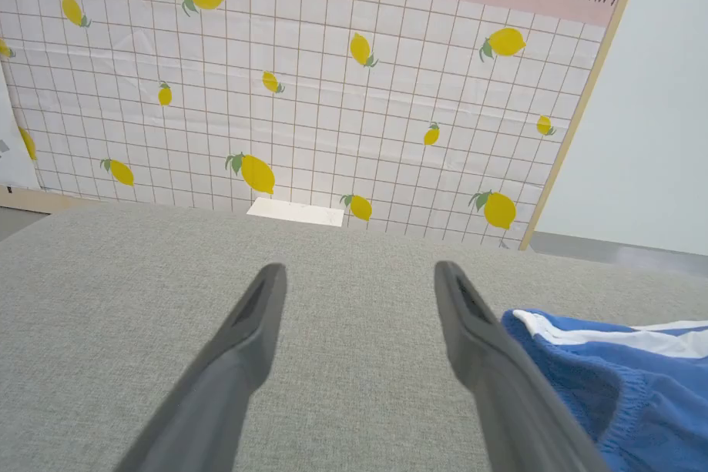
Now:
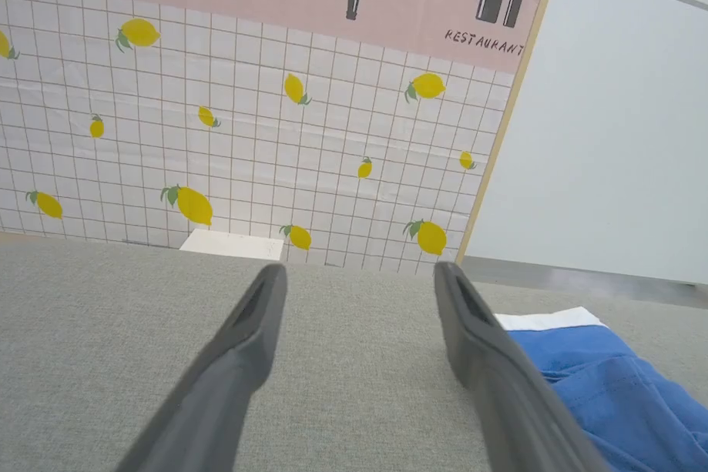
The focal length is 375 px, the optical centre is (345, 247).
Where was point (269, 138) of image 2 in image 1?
[332, 103]
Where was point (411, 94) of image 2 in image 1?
[486, 52]
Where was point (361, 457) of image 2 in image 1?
[464, 440]
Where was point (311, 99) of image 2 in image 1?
[378, 61]
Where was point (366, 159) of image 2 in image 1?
[433, 124]
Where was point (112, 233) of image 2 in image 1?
[179, 201]
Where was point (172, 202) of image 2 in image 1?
[236, 170]
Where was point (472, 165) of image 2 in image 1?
[551, 130]
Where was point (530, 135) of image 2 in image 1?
[617, 99]
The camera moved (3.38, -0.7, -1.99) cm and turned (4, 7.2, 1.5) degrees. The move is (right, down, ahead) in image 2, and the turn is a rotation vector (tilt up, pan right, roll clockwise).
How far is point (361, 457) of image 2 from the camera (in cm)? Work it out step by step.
Match in image 1: (464, 440)
Lens distortion: small
With the camera's turn undone = (464, 440) rotated by (-4, -7.2, -1.5) degrees = (423, 465)
Disparity in x = 423 - 361 = 62 px
Pixels from centre = 423 - 345 = 78 px
Depth = (focal length * move right - pixels from centre * move ahead) / disparity = (375 * 3.38 - 78 * (-1.99)) / 62 = (1267.5 - (-155.22)) / 62 = 1422.72 / 62 = 22.9 cm
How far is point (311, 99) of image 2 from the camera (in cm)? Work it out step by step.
Match in image 1: (378, 61)
Lens distortion: small
With the camera's turn undone = (378, 61) rotated by (-4, -7.2, -1.5) degrees = (326, 93)
Disparity in x = 326 - 311 = 15 px
Pixels from centre = 326 - 345 = -19 px
Depth = (focal length * move right - pixels from centre * move ahead) / disparity = (375 * 3.38 - (-19) * (-1.99)) / 15 = (1267.5 - 37.81) / 15 = 1229.69 / 15 = 82.0 cm
